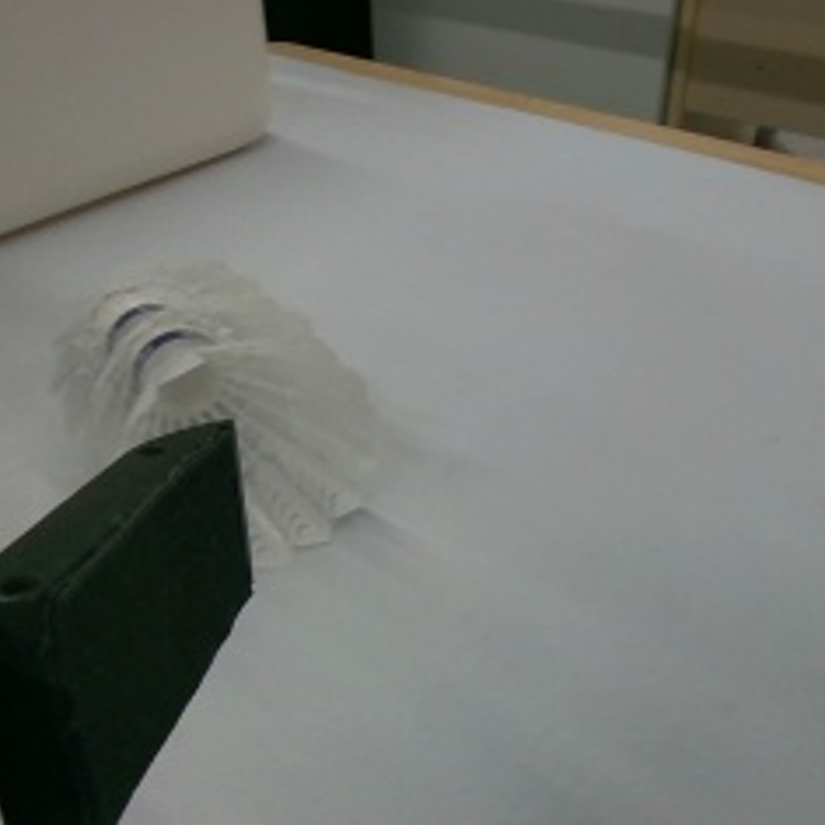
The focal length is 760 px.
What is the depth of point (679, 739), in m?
0.159
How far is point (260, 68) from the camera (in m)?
0.404
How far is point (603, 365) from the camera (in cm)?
26.8
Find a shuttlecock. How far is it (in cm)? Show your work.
Position in the image: (207, 396)
Edge pixels: (82, 318), (363, 488)
Size in the image = sqrt((363 - 82)^2 + (488 - 318)^2) = 328 px
Real size ≈ 8.7 cm
Distance from the camera = focal length * real size / size in the image = 760 * 8.7 / 328 = 20.2 cm
